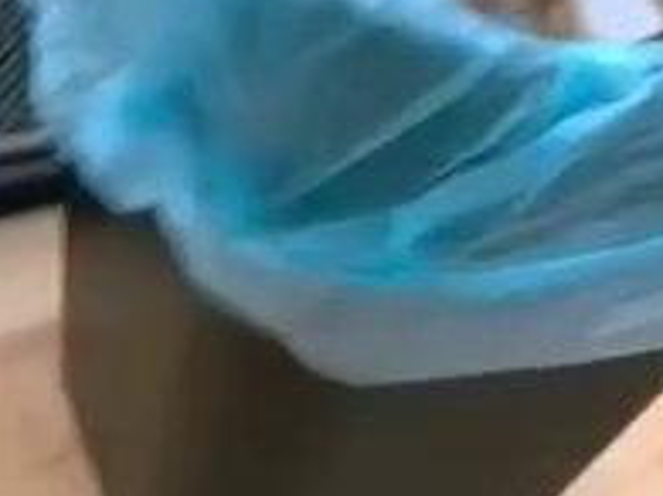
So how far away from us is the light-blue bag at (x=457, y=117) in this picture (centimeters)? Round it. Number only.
21
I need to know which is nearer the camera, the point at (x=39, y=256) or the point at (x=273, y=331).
point at (x=273, y=331)
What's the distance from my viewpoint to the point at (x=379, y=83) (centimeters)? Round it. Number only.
20
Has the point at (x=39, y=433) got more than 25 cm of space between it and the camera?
Yes
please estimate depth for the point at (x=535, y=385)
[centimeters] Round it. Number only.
31
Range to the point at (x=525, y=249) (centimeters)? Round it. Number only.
22
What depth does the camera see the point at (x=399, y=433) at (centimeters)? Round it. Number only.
30
